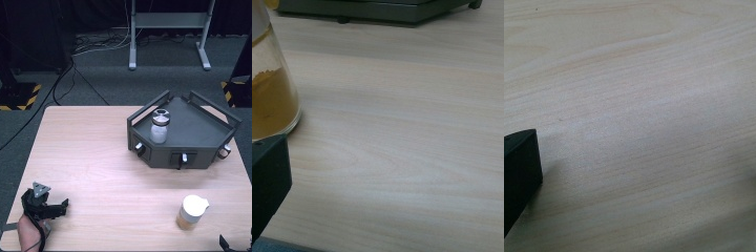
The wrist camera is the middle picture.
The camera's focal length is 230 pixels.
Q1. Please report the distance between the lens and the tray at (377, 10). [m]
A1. The tray at (377, 10) sits about 0.265 m away.

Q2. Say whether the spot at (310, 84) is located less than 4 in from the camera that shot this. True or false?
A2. false

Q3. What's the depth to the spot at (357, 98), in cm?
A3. Somewhere near 19.2 cm.

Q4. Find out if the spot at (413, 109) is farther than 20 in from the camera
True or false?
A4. false

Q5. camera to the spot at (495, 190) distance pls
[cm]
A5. Approximately 13.5 cm.

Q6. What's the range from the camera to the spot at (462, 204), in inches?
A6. That's 5.1 in.

